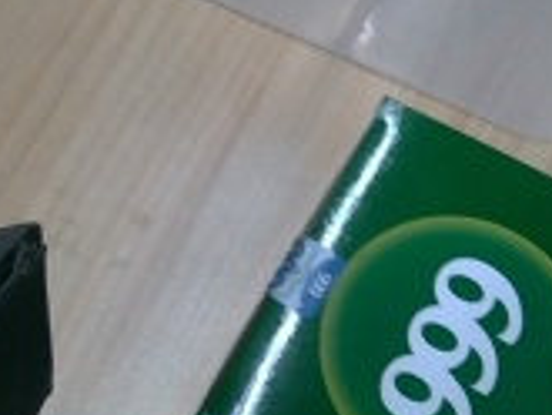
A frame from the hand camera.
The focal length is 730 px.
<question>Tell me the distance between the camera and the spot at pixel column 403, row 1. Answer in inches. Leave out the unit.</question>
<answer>8.3</answer>
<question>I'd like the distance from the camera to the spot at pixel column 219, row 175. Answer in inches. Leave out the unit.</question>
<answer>9.6</answer>
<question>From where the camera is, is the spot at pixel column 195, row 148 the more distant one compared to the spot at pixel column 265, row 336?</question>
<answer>Yep.</answer>
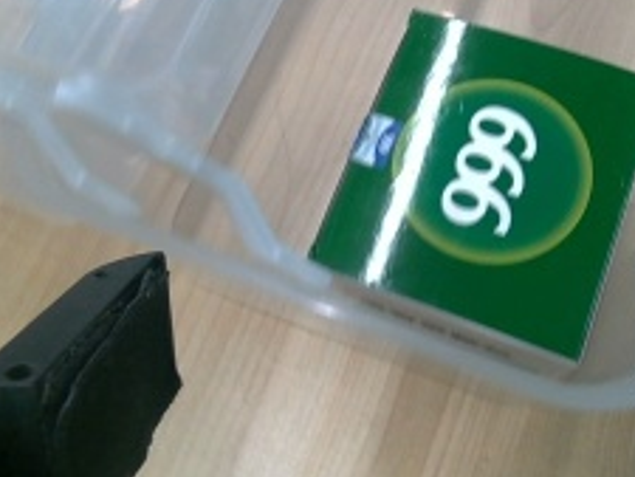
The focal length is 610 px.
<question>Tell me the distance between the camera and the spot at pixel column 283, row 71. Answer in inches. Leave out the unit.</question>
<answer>11.0</answer>
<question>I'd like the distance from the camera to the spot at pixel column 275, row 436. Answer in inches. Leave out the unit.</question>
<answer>9.0</answer>
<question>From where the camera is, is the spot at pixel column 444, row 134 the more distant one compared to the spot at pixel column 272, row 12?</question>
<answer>Nope.</answer>
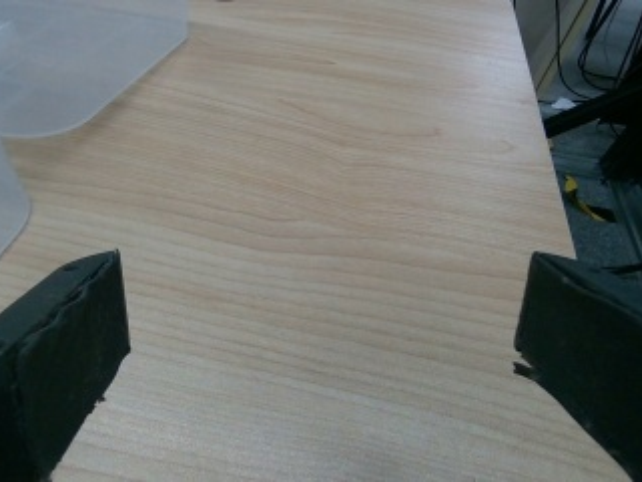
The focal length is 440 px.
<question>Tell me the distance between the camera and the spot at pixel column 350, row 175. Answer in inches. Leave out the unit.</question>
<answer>9.0</answer>
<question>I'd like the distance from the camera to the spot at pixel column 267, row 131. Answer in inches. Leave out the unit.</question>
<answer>9.6</answer>
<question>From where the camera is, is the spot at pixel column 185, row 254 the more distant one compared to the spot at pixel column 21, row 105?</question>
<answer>Nope.</answer>
